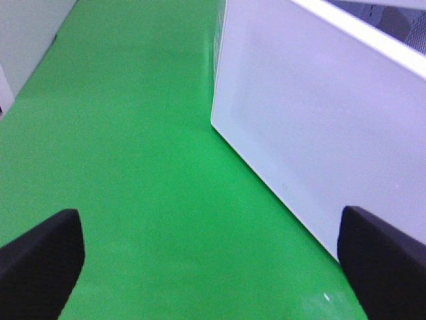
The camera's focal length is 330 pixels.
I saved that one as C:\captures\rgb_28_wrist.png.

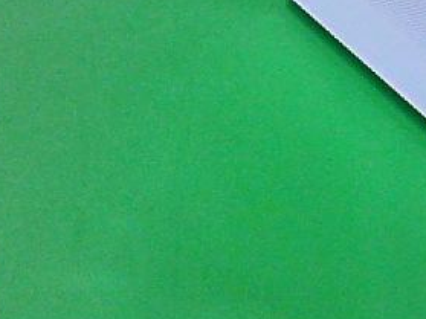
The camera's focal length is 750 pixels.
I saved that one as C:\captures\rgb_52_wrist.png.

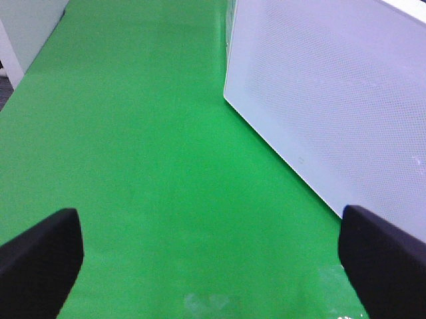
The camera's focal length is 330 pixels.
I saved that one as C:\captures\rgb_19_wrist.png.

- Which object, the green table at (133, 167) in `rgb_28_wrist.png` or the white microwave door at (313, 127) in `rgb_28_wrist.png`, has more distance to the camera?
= green table
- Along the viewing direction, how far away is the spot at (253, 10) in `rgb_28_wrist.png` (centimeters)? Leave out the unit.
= 38.7
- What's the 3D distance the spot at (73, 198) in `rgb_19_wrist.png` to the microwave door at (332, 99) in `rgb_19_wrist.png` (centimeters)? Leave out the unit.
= 32.3
